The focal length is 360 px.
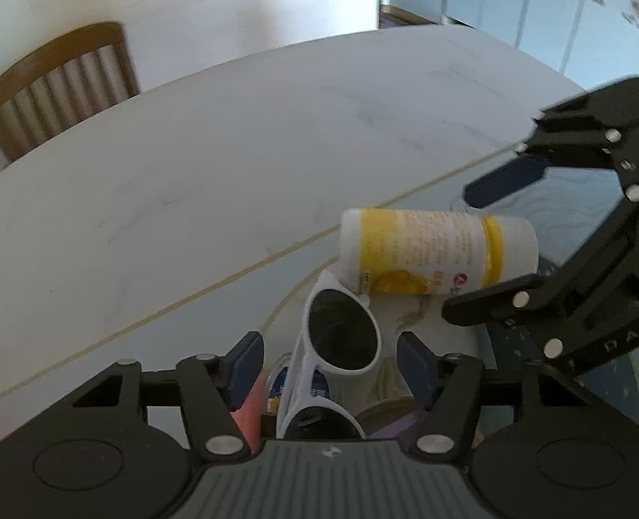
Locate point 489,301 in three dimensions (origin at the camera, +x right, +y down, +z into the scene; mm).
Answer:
(69, 17, 134)

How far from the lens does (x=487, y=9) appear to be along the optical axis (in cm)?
167.8

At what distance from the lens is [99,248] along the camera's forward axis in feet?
0.762

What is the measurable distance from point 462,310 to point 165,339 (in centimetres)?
16.0

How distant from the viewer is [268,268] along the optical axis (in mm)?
216

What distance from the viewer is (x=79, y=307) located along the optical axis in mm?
205

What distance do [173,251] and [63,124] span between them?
0.901 metres

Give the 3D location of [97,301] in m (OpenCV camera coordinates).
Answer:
(-0.149, 0.029, 0.207)

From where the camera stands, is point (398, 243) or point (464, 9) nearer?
point (398, 243)

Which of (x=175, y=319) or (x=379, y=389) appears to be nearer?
(x=379, y=389)

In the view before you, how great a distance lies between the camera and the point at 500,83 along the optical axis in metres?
0.340

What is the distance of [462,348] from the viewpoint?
0.179 meters

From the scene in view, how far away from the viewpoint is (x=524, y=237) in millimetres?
165

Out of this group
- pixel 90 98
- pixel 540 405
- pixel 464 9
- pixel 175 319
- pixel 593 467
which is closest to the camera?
pixel 593 467

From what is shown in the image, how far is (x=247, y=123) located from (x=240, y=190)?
86mm

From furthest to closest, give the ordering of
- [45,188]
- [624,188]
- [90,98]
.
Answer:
[90,98] > [45,188] > [624,188]

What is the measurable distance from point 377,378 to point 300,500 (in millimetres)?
136

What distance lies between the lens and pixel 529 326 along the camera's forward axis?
0.112 meters

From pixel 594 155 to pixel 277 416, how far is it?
7.51 inches

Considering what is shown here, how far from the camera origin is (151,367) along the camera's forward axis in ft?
0.598

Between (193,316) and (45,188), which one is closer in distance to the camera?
(193,316)

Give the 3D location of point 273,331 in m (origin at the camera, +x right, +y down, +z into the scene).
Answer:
(-0.025, 0.039, 0.193)

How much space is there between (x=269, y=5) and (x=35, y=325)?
42.13 inches
